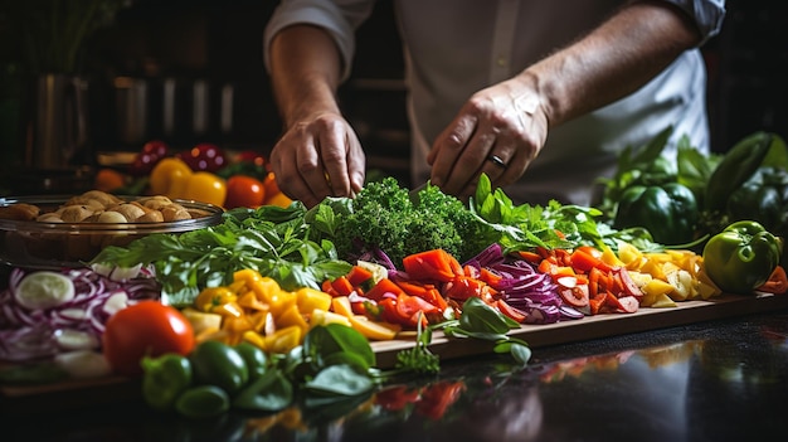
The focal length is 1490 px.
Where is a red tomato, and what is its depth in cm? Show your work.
Location: (145, 335)
Endpoints: (103, 349), (188, 321)
Span in pixels = √((188 - 103)² + (349 - 321)²) = 89 px
Physical span ≈ 6.9 cm
Distance = focal length · physical span / span in pixels = 1490 · 6.9 / 89 = 115.5 cm
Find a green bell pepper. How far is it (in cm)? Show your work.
Location: (660, 212)
Endpoints: (618, 204), (697, 218)
Span in pixels = √((697 - 618)² + (218 - 204)²) = 80 px
Physical span ≈ 9.0 cm
Distance = focal length · physical span / span in pixels = 1490 · 9.0 / 80 = 167.6 cm
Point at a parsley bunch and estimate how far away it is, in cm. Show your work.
Location: (402, 223)
Endpoints: (310, 218), (494, 231)
Span in pixels = √((494 - 310)² + (231 - 218)²) = 184 px
Physical span ≈ 17.3 cm
Distance = focal length · physical span / span in pixels = 1490 · 17.3 / 184 = 140.1 cm
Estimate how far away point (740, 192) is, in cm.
169.6
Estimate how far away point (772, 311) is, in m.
1.465
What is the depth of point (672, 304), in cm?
139.4
